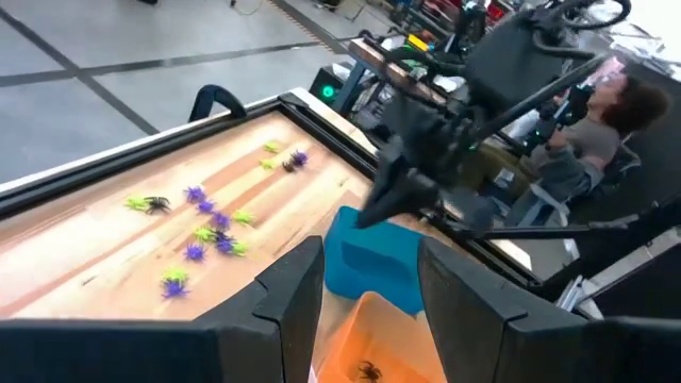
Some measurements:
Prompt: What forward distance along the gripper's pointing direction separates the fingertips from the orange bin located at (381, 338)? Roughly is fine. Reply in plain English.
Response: Estimated 27 cm.

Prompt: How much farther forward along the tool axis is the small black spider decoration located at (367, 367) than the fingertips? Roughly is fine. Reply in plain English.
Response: The small black spider decoration located at (367, 367) is 24 cm ahead.

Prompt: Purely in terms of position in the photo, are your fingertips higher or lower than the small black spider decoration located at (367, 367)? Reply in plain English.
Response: The fingertips are higher in the photo.

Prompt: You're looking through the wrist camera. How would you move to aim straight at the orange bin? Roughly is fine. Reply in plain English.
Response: Correction is 4 cm right and 29 cm down.

